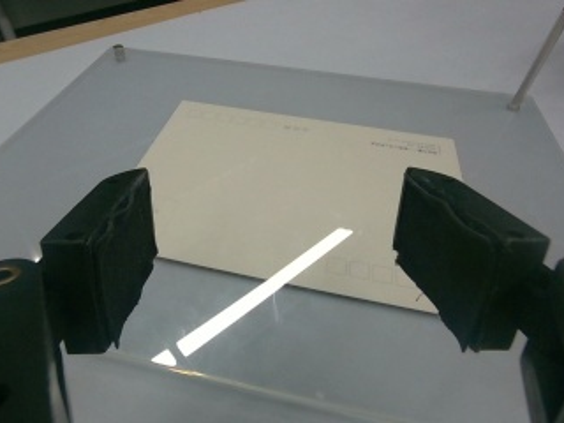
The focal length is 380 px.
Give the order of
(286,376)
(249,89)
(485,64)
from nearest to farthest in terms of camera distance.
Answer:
(286,376), (249,89), (485,64)

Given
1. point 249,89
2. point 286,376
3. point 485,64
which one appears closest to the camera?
point 286,376

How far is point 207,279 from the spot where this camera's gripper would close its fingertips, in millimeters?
75

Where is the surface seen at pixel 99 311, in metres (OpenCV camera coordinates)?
(-0.035, 0.019, 0.071)

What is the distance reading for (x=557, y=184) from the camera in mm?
233

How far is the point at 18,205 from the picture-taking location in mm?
188

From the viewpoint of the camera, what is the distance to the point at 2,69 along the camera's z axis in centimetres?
29.0

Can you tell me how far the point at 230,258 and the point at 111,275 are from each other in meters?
0.10

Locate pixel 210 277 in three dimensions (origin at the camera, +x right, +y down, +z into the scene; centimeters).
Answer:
(-3.2, 2.9, 16.8)

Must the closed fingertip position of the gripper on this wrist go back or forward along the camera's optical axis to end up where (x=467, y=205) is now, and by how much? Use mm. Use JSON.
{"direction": "back", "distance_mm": 21}

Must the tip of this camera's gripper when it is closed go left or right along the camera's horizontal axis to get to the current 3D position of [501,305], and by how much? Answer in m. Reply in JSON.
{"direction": "right", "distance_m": 0.047}

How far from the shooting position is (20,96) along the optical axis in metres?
0.26

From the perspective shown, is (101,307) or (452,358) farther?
(452,358)

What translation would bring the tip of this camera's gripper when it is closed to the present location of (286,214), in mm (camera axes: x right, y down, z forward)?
(6, 6, 91)

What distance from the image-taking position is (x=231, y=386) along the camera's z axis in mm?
137

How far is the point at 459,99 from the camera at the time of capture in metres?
0.30

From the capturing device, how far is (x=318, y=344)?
15.1 centimetres

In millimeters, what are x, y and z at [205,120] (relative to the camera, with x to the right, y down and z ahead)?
(-52, -61, 254)

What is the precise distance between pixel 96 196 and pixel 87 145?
0.17m

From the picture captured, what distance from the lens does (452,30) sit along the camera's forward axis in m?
0.40

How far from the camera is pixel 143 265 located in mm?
93

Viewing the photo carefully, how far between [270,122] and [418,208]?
0.576 feet

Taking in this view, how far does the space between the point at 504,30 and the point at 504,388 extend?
1.283 ft

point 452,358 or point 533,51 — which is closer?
point 452,358

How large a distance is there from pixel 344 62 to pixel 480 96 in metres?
0.11

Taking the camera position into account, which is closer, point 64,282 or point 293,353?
point 64,282

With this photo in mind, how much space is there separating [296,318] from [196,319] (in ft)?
0.14
